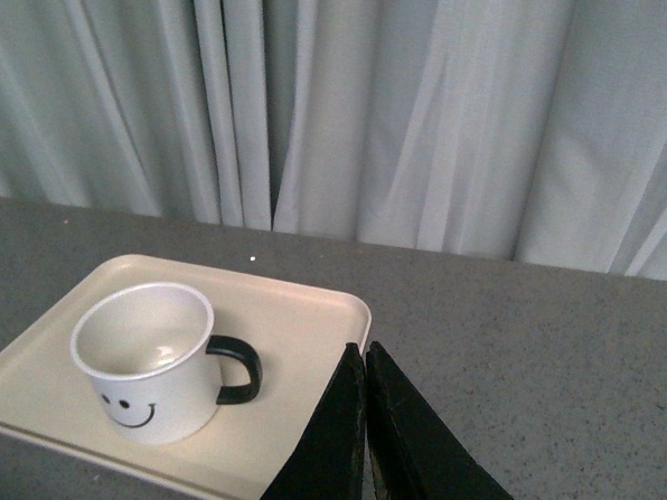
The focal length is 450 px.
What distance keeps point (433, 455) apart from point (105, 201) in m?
0.681

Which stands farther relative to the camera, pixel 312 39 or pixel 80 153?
pixel 80 153

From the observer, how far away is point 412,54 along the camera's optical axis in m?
0.399

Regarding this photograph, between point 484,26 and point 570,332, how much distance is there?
0.294m

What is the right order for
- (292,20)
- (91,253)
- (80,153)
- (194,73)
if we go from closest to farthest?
(292,20) < (194,73) < (91,253) < (80,153)

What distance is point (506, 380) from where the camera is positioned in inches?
14.97

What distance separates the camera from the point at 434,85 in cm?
40.7

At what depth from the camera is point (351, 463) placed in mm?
64

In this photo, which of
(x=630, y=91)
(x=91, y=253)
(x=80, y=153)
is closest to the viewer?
(x=630, y=91)

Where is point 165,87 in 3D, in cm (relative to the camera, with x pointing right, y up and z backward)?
(-19.4, 18.7, -51.1)

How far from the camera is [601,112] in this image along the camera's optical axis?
0.398 meters

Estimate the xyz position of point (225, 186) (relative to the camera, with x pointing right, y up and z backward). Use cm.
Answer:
(-13.5, 8.0, -55.7)

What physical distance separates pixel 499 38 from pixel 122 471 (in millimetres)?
464

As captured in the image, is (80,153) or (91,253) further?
(80,153)

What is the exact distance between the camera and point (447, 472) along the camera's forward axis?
63mm

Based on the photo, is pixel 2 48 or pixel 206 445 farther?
pixel 2 48

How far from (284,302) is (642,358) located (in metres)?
0.339

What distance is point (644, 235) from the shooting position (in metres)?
0.461

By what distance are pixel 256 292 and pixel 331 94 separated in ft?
0.732

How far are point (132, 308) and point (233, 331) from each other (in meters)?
0.113

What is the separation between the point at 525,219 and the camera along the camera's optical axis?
50.8 cm

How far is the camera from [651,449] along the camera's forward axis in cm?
32.7

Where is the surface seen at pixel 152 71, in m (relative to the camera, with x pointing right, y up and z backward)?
(-0.207, 0.205, -0.508)
